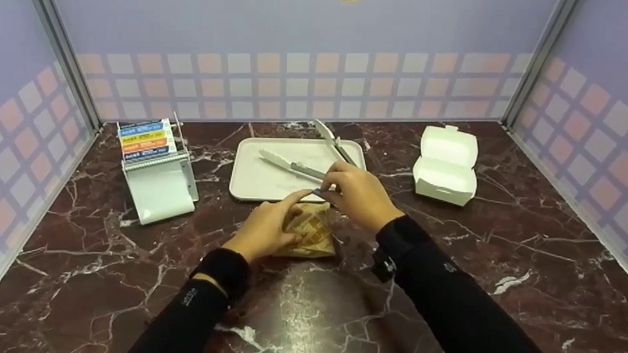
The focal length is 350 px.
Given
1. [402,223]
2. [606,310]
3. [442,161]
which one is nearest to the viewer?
[402,223]

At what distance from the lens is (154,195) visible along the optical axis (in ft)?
2.161

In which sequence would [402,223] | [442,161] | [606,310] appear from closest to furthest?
1. [402,223]
2. [606,310]
3. [442,161]

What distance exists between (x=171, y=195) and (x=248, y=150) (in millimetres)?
237

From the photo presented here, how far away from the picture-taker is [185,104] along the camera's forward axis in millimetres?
964

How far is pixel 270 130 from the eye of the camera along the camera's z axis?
94.6 centimetres

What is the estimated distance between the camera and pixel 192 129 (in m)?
0.941

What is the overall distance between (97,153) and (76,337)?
48.1 centimetres

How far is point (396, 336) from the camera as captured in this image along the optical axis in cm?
54.9

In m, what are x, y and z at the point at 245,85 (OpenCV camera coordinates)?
(-0.191, -0.250, 0.950)

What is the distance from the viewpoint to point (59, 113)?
2.677 feet

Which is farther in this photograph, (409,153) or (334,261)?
(409,153)

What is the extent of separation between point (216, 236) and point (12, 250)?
0.433 metres

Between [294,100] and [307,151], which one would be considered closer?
[307,151]

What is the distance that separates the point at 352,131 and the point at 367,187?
0.426 metres

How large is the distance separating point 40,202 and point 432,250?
2.710 ft

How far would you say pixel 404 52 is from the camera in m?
0.939

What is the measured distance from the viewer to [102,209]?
0.688 m

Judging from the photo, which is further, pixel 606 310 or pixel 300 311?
pixel 606 310

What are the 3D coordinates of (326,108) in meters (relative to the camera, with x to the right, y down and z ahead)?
(0.034, -0.199, 1.025)

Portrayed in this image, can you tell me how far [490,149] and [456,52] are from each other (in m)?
0.267

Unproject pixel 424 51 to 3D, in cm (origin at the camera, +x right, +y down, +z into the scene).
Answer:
(28.5, -32.6, 94.2)

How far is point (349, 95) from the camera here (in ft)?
3.290
